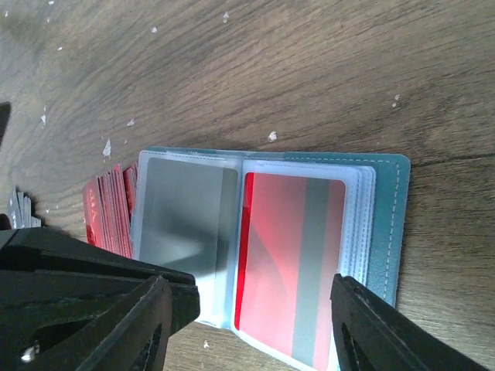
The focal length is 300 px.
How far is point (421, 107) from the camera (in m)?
0.12
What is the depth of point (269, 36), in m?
0.17
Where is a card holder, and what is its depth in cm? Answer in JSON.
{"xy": [261, 224], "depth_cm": 15.0}
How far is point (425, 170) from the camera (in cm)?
12.0
